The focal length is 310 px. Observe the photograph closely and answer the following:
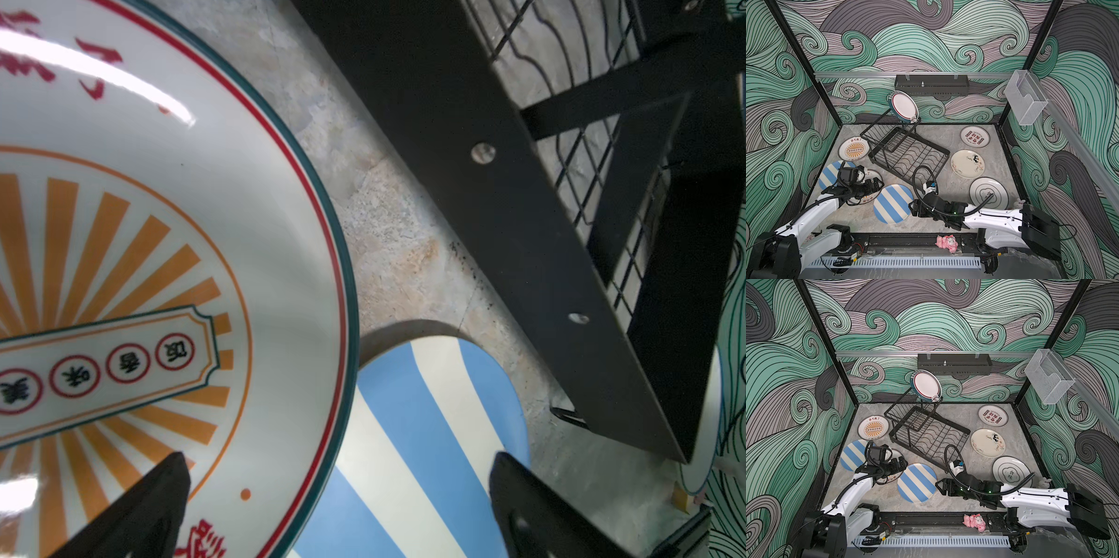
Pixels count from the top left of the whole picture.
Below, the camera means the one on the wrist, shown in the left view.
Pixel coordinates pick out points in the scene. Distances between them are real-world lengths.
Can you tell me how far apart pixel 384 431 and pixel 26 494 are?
5.47 inches

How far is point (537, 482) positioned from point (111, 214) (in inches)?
5.64

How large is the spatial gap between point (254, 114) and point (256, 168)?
0.64 inches

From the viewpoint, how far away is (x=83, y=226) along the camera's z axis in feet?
0.292

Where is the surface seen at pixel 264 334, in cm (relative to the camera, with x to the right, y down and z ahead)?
(-4.4, 2.1, 12.2)

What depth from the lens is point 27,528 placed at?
0.081 meters

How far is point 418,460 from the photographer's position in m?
0.181

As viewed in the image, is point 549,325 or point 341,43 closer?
point 341,43

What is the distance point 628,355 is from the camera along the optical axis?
0.163 meters

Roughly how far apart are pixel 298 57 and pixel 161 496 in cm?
15.8

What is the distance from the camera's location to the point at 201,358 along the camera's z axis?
11.0cm

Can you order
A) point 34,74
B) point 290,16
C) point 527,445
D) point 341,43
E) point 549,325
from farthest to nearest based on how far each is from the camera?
point 527,445 > point 549,325 > point 290,16 > point 341,43 > point 34,74

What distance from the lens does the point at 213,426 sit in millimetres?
112

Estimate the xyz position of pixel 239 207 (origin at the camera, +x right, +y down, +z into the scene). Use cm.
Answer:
(-5.0, -2.5, 11.2)

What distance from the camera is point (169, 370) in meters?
0.104

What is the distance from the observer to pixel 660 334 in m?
0.272

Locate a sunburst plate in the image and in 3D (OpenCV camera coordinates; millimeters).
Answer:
(101,251), at (-87, -8, 92)

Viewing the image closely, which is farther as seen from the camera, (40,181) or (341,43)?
(341,43)
